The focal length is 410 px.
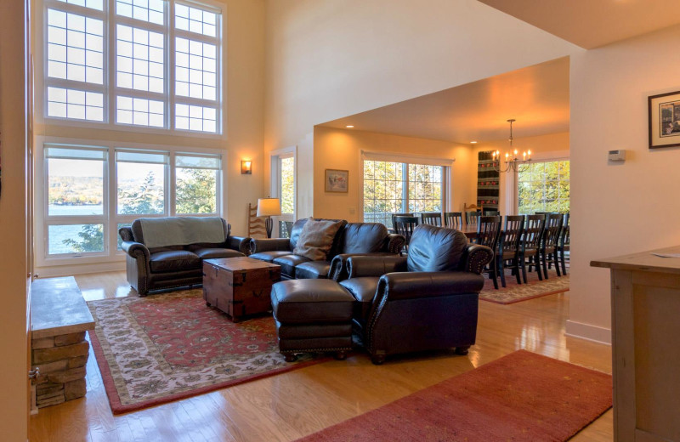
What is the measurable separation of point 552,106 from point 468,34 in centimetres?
178

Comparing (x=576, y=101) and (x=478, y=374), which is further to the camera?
(x=576, y=101)

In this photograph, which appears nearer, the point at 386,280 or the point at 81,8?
the point at 386,280

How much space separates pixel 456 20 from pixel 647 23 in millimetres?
1944

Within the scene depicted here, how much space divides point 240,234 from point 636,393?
7.19 meters

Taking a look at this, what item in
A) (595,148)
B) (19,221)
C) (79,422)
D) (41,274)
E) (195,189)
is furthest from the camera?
(195,189)

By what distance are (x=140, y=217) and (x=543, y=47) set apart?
652 cm

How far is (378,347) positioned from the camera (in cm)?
279

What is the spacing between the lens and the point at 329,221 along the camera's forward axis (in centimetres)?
492

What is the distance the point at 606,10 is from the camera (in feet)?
8.50

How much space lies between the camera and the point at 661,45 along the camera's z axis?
9.62ft

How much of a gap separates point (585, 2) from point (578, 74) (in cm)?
107

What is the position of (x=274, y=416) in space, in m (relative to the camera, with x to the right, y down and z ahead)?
(-0.34, 1.02, 2.11)

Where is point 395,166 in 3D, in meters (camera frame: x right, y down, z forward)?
(1.06, -1.04, 7.73)

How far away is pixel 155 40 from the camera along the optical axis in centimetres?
729

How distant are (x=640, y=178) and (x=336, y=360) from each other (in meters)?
2.64

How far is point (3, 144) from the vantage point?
1297 millimetres

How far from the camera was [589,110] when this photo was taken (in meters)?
3.34

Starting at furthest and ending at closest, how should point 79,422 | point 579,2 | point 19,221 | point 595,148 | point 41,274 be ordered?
point 41,274 → point 595,148 → point 579,2 → point 79,422 → point 19,221

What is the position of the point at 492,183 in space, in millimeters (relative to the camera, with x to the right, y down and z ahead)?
(3073, -762, 8172)

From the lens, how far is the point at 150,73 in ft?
23.7

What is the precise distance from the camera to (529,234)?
5.57 meters
